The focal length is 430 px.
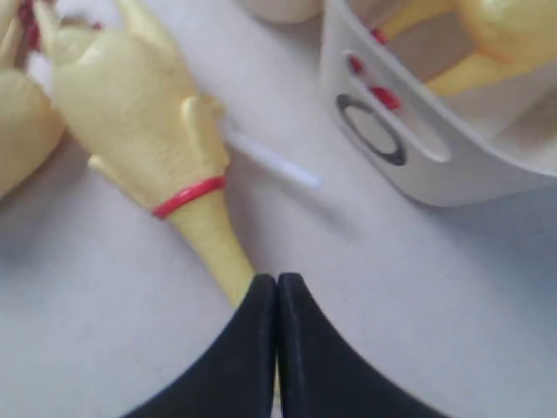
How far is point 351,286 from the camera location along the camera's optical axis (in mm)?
314

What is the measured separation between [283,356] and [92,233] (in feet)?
0.865

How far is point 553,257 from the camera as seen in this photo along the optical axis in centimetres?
32.3

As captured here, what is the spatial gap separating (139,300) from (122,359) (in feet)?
0.130

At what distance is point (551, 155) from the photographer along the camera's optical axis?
31.0 cm

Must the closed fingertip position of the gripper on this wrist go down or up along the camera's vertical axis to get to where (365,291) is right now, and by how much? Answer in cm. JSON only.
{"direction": "down", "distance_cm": 4.1}

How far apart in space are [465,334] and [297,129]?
196 millimetres

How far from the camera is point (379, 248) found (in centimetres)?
32.2

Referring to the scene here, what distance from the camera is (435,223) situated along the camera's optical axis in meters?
0.327

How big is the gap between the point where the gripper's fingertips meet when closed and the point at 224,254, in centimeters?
14.6

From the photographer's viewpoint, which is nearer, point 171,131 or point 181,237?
point 171,131

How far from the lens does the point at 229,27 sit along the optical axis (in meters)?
0.365

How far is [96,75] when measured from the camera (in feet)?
0.781

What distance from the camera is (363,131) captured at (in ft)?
0.982

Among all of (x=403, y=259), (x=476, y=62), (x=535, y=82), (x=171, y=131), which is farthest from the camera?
(x=535, y=82)

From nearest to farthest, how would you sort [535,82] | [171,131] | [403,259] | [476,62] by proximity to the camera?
[171,131], [476,62], [403,259], [535,82]

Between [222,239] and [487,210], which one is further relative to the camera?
[487,210]

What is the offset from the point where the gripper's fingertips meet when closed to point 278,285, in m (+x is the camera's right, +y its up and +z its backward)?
(0.001, 0.008, 0.012)

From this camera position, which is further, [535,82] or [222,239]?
[535,82]

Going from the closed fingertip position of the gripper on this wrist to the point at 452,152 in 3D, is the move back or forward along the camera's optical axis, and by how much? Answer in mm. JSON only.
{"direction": "forward", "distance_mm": 96}

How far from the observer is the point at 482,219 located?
329 millimetres

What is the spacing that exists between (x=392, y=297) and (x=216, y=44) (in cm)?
24.6

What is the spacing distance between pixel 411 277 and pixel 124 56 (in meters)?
0.242

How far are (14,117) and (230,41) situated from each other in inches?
6.82

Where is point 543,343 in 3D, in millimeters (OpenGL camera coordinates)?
(190, -109, -308)

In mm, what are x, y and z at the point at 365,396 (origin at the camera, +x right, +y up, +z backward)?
(13, -30, -63)

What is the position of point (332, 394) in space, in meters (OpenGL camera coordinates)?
(0.008, -0.030, -0.064)
